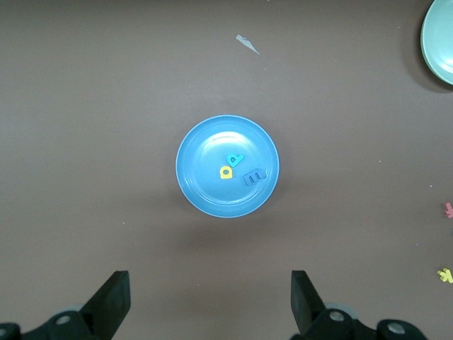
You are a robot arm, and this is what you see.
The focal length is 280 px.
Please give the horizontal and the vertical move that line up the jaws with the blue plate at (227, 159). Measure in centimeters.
right by 0.7 cm, up by 5.7 cm
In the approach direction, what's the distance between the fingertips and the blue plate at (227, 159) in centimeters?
38.0 cm
